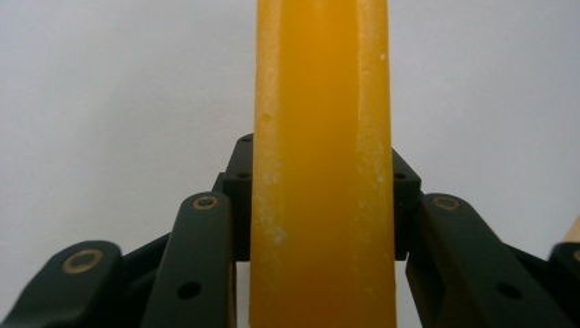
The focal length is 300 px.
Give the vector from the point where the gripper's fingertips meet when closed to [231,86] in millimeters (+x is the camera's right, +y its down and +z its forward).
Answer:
(-36, -37, 53)

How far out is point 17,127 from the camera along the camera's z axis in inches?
5.80

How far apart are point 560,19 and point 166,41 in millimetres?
242

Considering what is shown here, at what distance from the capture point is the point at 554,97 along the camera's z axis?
0.590 feet

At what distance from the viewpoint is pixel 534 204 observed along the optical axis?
16.8 centimetres

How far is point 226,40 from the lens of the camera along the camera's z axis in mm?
165

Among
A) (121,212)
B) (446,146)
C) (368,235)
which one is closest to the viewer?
(368,235)

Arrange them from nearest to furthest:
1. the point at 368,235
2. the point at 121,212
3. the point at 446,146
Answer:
the point at 368,235, the point at 121,212, the point at 446,146

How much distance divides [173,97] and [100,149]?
1.75 inches

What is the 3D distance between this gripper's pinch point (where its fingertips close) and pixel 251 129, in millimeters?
59

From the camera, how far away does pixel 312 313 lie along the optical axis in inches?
2.73

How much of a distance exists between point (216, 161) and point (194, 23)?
79 mm

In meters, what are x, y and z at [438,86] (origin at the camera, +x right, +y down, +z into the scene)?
(0.087, -0.045, 0.173)

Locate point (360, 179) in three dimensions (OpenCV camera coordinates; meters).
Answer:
(0.017, 0.004, 0.073)

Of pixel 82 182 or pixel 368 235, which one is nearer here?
pixel 368 235

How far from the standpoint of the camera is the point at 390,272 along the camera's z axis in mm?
71

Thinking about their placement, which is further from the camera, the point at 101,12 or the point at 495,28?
the point at 495,28

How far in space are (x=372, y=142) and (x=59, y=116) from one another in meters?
0.159

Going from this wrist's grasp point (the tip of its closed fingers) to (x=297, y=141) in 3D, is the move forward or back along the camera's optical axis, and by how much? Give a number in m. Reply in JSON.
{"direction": "back", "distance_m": 0.034}

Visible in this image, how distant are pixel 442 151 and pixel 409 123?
0.079 ft

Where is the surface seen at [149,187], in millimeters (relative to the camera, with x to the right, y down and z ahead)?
(-70, 12, 149)

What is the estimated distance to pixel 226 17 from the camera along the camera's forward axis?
0.547ft

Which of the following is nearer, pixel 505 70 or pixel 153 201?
pixel 153 201

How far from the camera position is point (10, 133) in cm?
14.7

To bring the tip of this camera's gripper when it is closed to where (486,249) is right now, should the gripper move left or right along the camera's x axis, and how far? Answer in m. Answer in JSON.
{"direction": "right", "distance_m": 0.036}

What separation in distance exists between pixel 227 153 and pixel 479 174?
14.2 cm

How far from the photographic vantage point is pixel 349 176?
7.3cm
